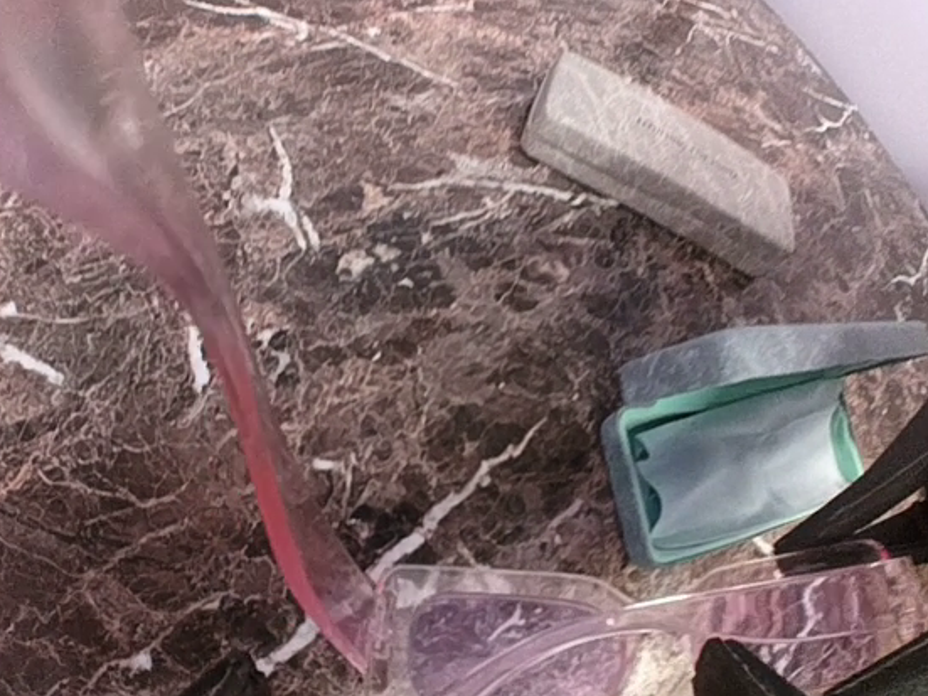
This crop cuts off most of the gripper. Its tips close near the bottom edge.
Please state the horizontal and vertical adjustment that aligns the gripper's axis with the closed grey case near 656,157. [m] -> Right: 0.087 metres, up: 0.079 metres.
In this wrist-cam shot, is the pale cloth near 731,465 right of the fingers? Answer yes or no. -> Yes.
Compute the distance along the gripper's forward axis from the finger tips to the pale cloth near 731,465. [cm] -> Approx. 14.2 centimetres.
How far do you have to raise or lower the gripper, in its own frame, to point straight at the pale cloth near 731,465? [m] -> Down: 0.048 metres.
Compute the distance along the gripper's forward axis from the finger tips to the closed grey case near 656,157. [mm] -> Approx. 224 millimetres.
